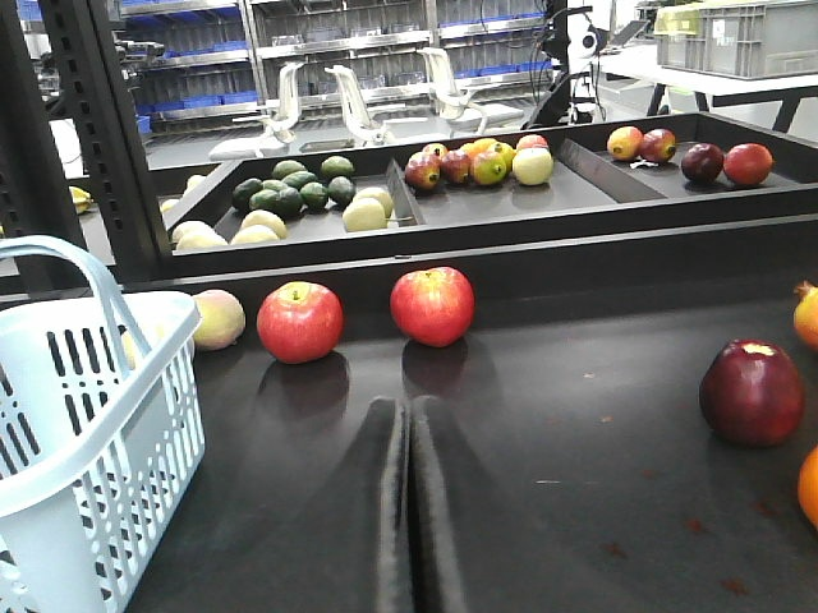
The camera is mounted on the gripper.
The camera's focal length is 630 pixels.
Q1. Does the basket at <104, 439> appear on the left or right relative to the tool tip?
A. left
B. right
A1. A

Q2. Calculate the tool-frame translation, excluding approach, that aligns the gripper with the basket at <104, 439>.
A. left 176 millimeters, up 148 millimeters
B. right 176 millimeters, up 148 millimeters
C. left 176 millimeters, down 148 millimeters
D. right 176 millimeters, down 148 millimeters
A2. C

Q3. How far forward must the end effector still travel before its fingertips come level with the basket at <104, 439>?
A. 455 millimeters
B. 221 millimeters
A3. B

